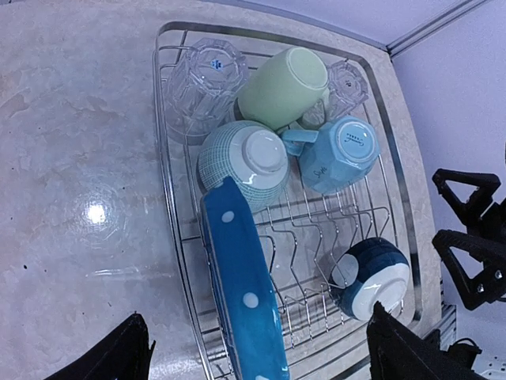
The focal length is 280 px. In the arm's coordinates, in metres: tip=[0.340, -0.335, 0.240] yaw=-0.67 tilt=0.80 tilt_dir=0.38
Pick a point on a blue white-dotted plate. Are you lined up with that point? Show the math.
Blue white-dotted plate: at (245, 296)
Where the gripper would land if it went straight down: (164, 277)
Error right in the picture ≈ 0.014 m
Error up in the picture ≈ 0.006 m (as if seen from straight overhead; perspective puts the point's pixel below the landing spot)
Picture right, in the arm's axes = (cos(yaw), sin(yaw)) = (cos(-0.67), sin(-0.67)) = (0.784, -0.621)
Picture up, in the arm's axes = (-sin(yaw), cos(yaw)) = (0.621, 0.784)
Move = error right × picture right + error up × picture up = 0.014 × (0.784, -0.621) + 0.006 × (0.621, 0.784) = (0.015, -0.004) m
Goal = tip + move = (0.340, -0.335) + (0.015, -0.004) = (0.355, -0.339) m
Length of the move = √(0.015² + (-0.004)²) = 0.016 m
Lined up (within 0.02 m)? 0.016 < 0.02, so yes
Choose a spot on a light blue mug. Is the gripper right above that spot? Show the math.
Light blue mug: at (337, 153)
Where the gripper would land if it went straight down: (164, 277)
Error right in the picture ≈ 0.150 m
Error up in the picture ≈ 0.124 m
Picture right, in the arm's axes = (cos(yaw), sin(yaw)) = (cos(-0.67), sin(-0.67)) = (0.784, -0.621)
Picture up, in the arm's axes = (-sin(yaw), cos(yaw)) = (0.621, 0.784)
Move = error right × picture right + error up × picture up = 0.150 × (0.784, -0.621) + 0.124 × (0.621, 0.784) = (0.195, 0.004) m
Goal = tip + move = (0.340, -0.335) + (0.195, 0.004) = (0.535, -0.331) m
Length of the move = √(0.195² + 0.004²) = 0.195 m
Lined up (within 0.02 m)? 0.195 ≥ 0.02, so no
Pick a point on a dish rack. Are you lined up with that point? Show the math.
Dish rack: at (337, 352)
Where the gripper would land if it went straight down: (164, 277)
Error right in the picture ≈ 0.261 m
Error up in the picture ≈ -0.144 m
Picture right, in the arm's axes = (cos(yaw), sin(yaw)) = (cos(-0.67), sin(-0.67)) = (0.784, -0.621)
Picture up, in the arm's axes = (-sin(yaw), cos(yaw)) = (0.621, 0.784)
Move = error right × picture right + error up × picture up = 0.261 × (0.784, -0.621) + (-0.144) × (0.621, 0.784) = (0.115, -0.275) m
Goal = tip + move = (0.340, -0.335) + (0.115, -0.275) = (0.455, -0.610) m
Length of the move = √(0.115² + (-0.275)²) = 0.298 m
Lined up (within 0.02 m)? 0.298 ≥ 0.02, so no
